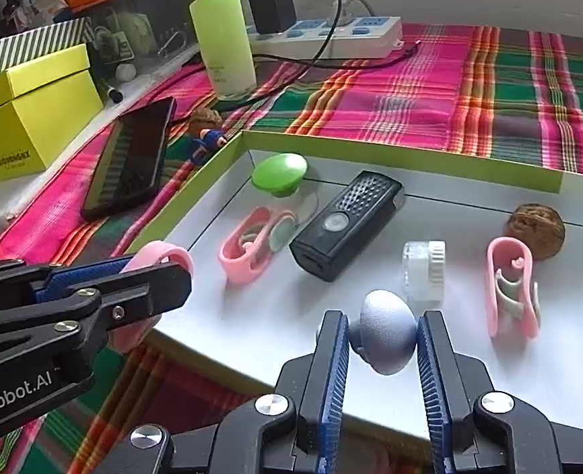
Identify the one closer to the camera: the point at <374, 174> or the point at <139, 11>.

the point at <374, 174>

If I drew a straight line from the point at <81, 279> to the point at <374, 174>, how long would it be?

15.9 cm

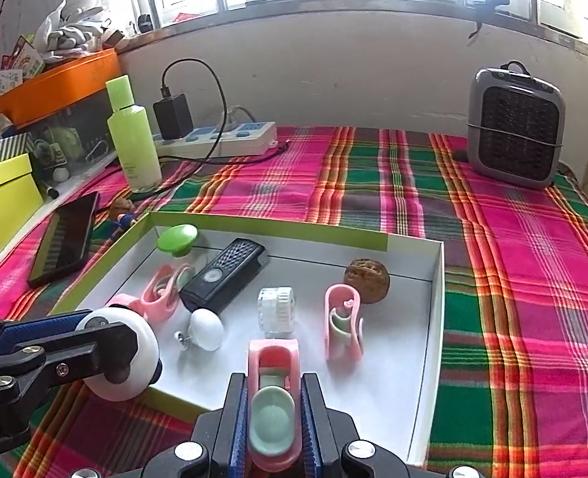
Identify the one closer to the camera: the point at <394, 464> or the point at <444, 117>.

the point at <394, 464>

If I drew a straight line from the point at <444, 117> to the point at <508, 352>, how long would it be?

49.1 cm

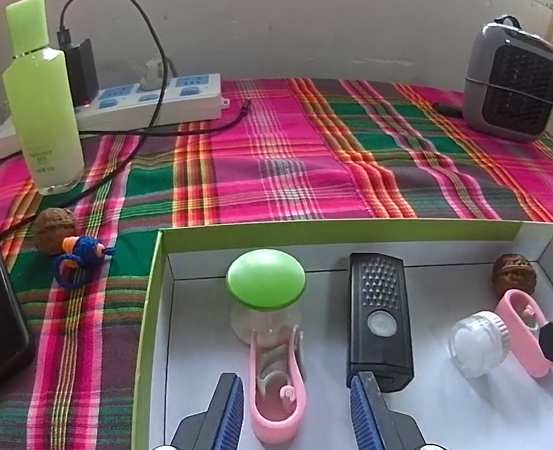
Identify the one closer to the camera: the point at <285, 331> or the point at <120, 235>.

the point at <285, 331>

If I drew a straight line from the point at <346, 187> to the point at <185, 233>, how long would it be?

13.2 cm

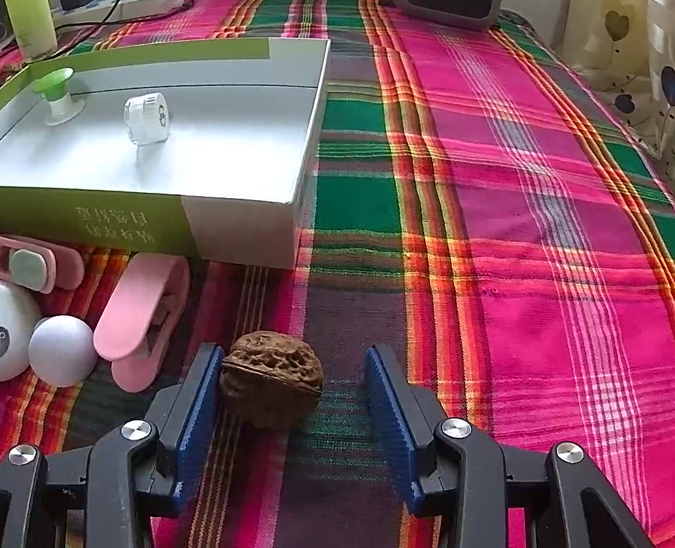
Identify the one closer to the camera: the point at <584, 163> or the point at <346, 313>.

the point at <346, 313>

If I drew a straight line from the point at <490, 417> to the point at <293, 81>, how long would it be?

21.7 cm

